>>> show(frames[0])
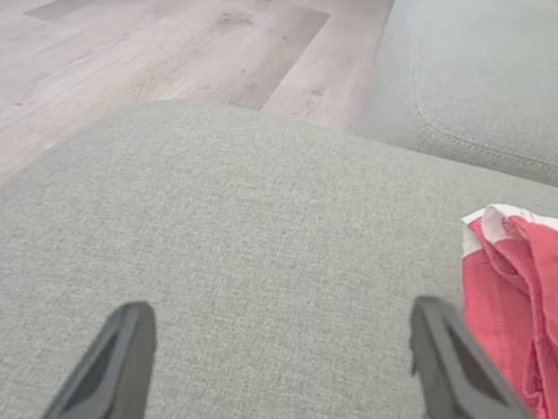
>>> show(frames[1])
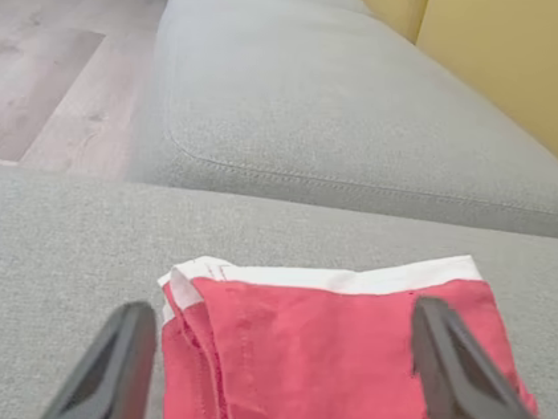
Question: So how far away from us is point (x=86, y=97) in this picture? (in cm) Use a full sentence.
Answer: From the look of it, point (x=86, y=97) is 177.0 centimeters from the camera.

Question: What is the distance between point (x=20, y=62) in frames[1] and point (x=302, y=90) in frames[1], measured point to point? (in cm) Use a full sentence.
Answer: The straight-line distance between point (x=20, y=62) in frames[1] and point (x=302, y=90) in frames[1] is 136.9 centimeters.

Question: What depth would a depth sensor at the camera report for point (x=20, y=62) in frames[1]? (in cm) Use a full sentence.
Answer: From the lens, point (x=20, y=62) in frames[1] is about 192.3 centimeters away.

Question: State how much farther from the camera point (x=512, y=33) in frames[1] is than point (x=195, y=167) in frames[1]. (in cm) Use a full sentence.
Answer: The depth offset of point (x=512, y=33) in frames[1] relative to point (x=195, y=167) in frames[1] is 52.7 centimeters.

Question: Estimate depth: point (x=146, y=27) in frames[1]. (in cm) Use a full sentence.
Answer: Looking through the camera, point (x=146, y=27) in frames[1] is about 264.3 centimeters away.

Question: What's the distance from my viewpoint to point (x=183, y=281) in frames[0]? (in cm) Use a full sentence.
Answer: The depth at point (x=183, y=281) in frames[0] is 32.1 centimeters.

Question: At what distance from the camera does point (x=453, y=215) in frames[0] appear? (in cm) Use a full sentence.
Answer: Point (x=453, y=215) in frames[0] is at a depth of 43.0 centimeters.

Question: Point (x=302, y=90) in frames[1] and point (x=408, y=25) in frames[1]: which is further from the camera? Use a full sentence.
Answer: Between point (x=302, y=90) in frames[1] and point (x=408, y=25) in frames[1], the one lying at greater depth is point (x=408, y=25) in frames[1].

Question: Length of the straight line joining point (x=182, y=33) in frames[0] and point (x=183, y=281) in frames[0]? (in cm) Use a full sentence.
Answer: A string stretched from point (x=182, y=33) in frames[0] to point (x=183, y=281) in frames[0] would measure 172.3 centimeters.

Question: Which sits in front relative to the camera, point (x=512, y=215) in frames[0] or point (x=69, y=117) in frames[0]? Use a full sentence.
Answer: Between point (x=512, y=215) in frames[0] and point (x=69, y=117) in frames[0], the lens is nearest to point (x=512, y=215) in frames[0].

